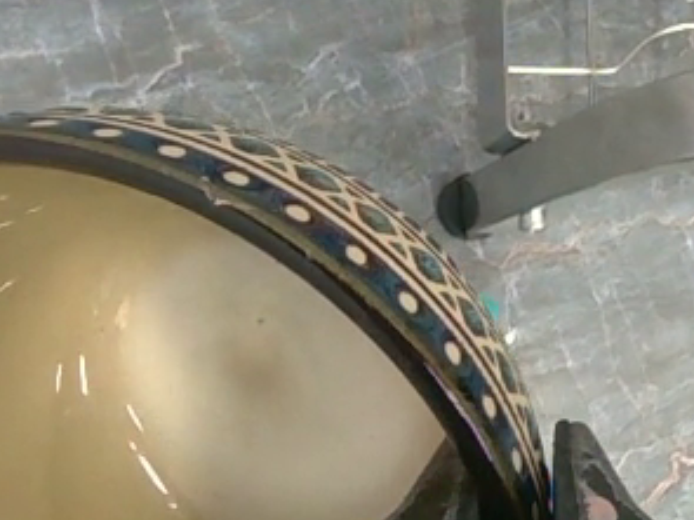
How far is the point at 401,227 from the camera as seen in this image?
129mm

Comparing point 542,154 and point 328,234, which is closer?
point 328,234

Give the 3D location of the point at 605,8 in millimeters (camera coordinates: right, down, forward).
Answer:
(96, -93, 371)

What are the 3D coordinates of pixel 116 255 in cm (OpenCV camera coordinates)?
(-3.5, 0.0, 16.7)

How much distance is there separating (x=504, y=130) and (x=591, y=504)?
27.2 centimetres

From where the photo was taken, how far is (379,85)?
356 mm

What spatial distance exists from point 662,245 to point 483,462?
0.917 ft

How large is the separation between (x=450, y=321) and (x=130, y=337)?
0.07m

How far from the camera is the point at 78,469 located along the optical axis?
0.18m

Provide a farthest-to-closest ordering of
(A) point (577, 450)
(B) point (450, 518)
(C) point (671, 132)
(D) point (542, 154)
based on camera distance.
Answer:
(D) point (542, 154)
(C) point (671, 132)
(A) point (577, 450)
(B) point (450, 518)

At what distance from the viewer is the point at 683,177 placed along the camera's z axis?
1.217 ft

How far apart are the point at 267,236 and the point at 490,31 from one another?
0.878ft

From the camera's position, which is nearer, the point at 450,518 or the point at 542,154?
the point at 450,518

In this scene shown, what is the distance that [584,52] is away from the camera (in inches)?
14.51

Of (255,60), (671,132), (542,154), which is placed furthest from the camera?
(255,60)

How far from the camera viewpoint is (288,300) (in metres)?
0.17

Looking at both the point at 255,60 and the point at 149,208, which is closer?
the point at 149,208

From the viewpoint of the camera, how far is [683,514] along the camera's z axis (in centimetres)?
36.1

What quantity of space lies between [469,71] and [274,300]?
0.707ft

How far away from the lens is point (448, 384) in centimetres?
11.1

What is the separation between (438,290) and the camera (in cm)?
12.3

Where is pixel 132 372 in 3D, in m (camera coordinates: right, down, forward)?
(-0.035, 0.019, 0.178)

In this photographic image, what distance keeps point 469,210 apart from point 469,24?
0.227 feet
